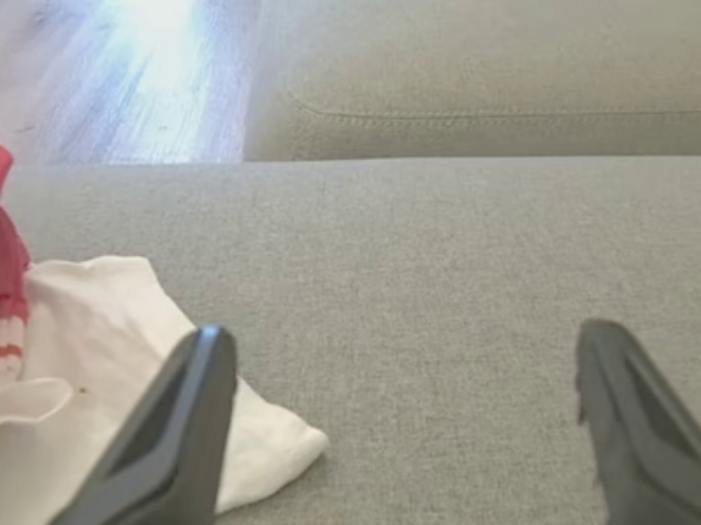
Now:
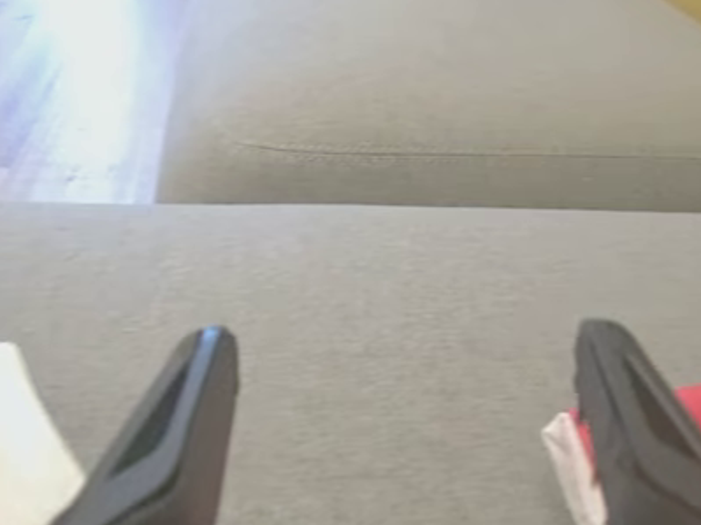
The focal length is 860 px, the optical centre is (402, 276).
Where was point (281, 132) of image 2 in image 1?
[359, 100]
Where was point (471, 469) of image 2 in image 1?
[553, 355]
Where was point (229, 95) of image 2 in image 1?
[309, 70]
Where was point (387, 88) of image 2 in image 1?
[457, 56]
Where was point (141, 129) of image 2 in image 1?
[218, 124]
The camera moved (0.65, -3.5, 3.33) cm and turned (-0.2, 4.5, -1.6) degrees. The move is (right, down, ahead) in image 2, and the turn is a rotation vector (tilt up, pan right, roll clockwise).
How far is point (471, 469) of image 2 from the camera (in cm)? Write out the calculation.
Match in image 1: (553, 355)
Lens distortion: small
With the camera's turn undone = (553, 355) rotated by (0.2, -4.5, 1.6) degrees = (482, 354)
Disparity in y = 354 - 469 = -115 px
Pixels from centre = 354 - 276 = 78 px
Depth = (focal length * move down - pixels from centre * move ahead) / disparity = (860 * (-3.5) - 78 * 3.33) / (-115) = (-3010 - 259.74) / (-115) = -3269.74 / (-115) = 28.4 cm
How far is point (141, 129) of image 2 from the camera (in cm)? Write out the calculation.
Match in image 1: (218, 124)
Lens distortion: small
With the camera's turn undone = (218, 124) rotated by (0.2, -4.5, 1.6) degrees = (150, 112)
Disparity in y = 112 - 129 = -17 px
Pixels from centre = 112 - 276 = -164 px
Depth = (focal length * move down - pixels from centre * move ahead) / disparity = (860 * (-3.5) - (-164) * 3.33) / (-17) = (-3010 - (-546.12)) / (-17) = -2463.88 / (-17) = 144.9 cm
